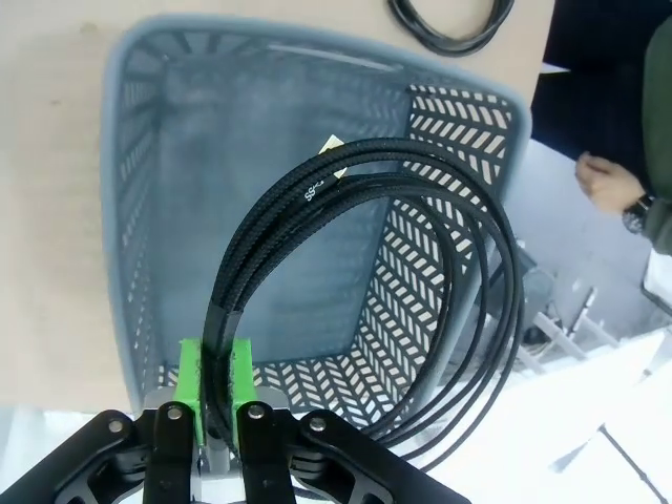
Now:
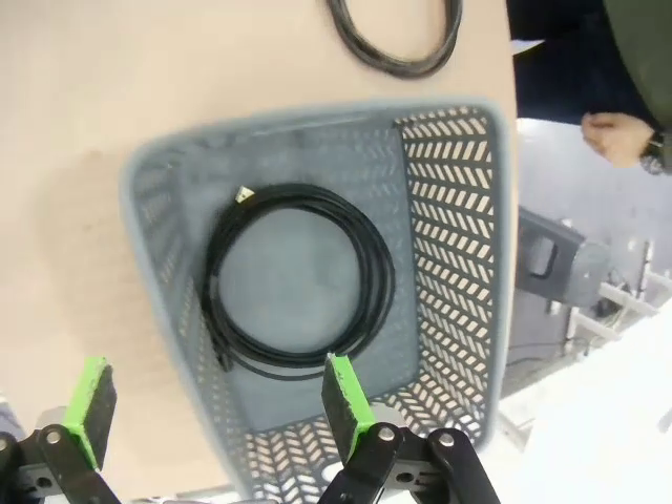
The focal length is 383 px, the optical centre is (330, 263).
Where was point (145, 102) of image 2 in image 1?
out of view
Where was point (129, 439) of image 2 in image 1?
[47, 341]
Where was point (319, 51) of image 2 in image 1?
out of view
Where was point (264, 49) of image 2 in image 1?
out of view
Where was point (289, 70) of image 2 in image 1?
out of view
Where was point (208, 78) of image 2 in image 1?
out of view
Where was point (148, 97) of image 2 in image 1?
out of view
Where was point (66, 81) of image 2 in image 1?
out of view
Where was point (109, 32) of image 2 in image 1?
out of view
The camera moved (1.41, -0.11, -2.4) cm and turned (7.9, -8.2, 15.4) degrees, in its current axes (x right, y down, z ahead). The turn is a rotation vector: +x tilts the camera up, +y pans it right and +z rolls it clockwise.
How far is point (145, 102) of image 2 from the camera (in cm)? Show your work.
In image 1: out of view, so can't triangulate
Depth: about 27.9 cm
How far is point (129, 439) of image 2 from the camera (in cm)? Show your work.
In image 1: (47, 341)
Lens distortion: too large to triangulate
Depth: about 36.7 cm
